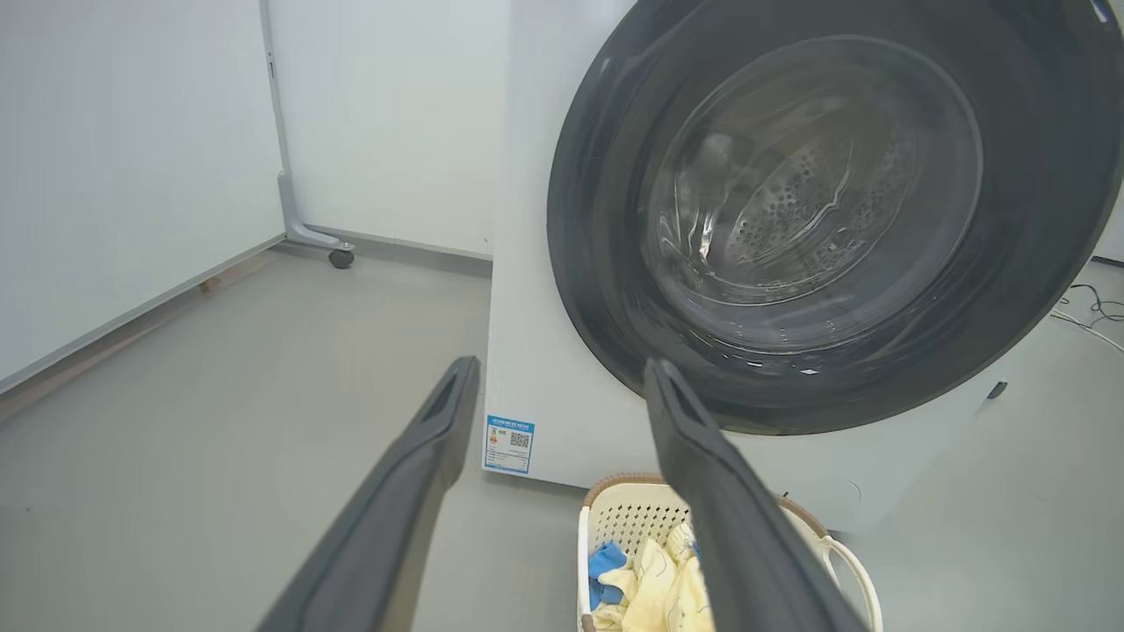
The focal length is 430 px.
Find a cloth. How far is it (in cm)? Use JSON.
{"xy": [607, 560], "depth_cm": 53.0}
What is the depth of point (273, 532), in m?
0.54
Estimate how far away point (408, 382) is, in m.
0.82
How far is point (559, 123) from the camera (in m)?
0.39
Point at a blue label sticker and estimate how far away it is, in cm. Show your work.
Position in the image: (509, 435)
Edges: (485, 441), (531, 448)
Apparent span = sqrt((531 - 485)^2 + (448 - 441)^2) = 47 px
Physical span: about 6.4 cm
Depth = focal length * physical span / apparent span = 430 * 6.4 / 47 = 58.6 cm
